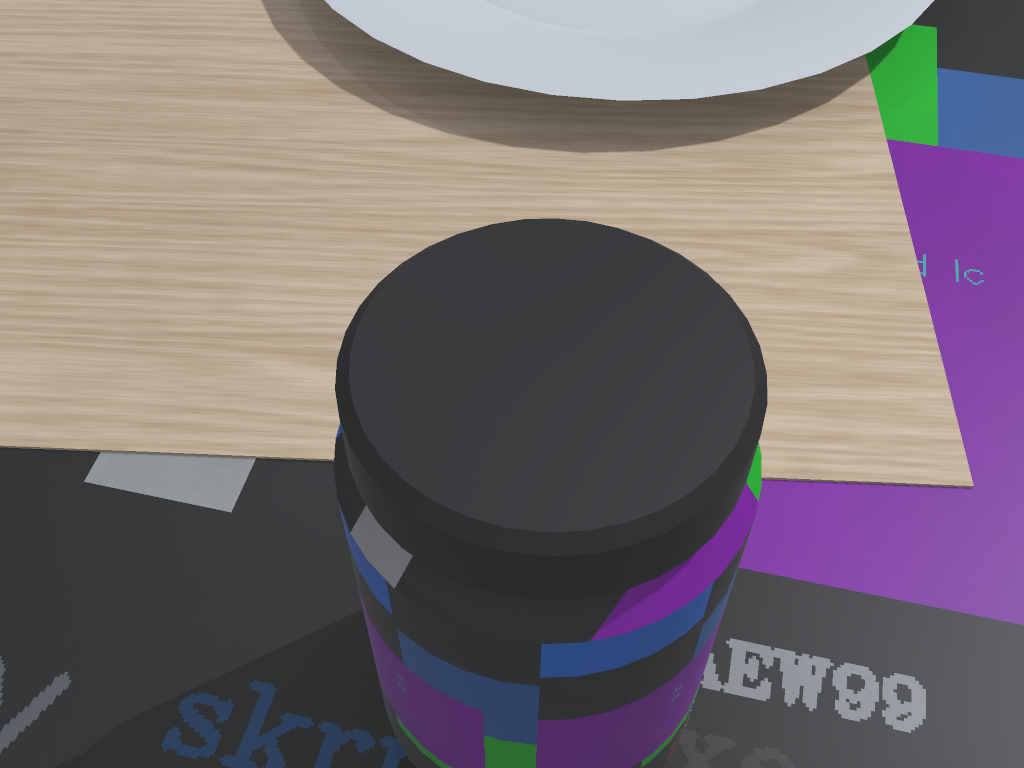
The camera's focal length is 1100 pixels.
Please report the distance between the lens and the jar near (x=546, y=491). Answer in inches. No need to be exact.
=> 5
Estimate the camera's range to the spot at pixel (x=824, y=263). Answer in inches. No need to be exact.
=> 12
What's nearer the camera in this picture, the spot at pixel (x=849, y=34) or the spot at pixel (x=170, y=324)?
=> spot at pixel (x=170, y=324)
Which is nearer in depth, the spot at pixel (x=465, y=519) or the spot at pixel (x=106, y=195)?
=> spot at pixel (x=465, y=519)
Under 10 inches from the camera, the spot at pixel (x=530, y=346)? Return a boolean.
=> True
